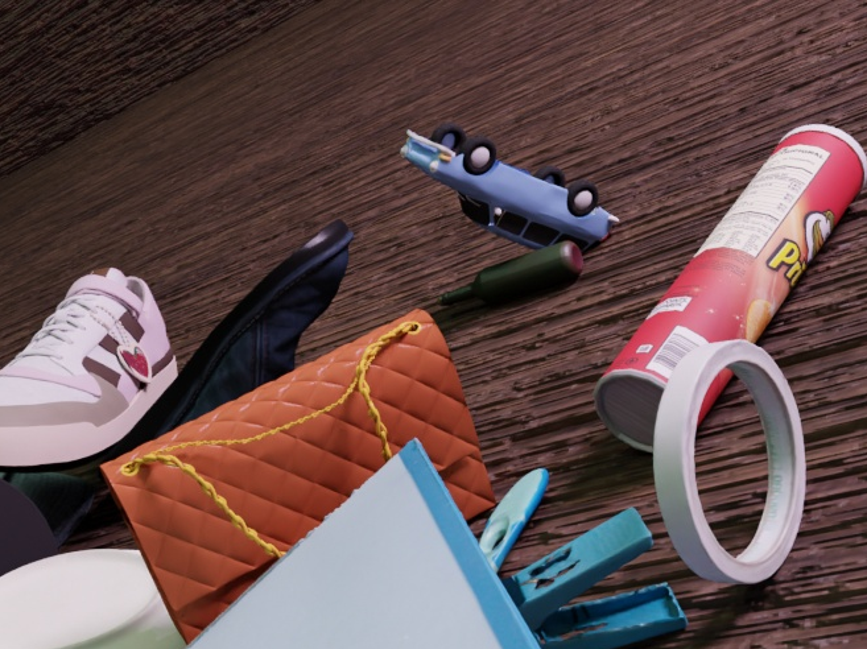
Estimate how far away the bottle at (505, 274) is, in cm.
80.9
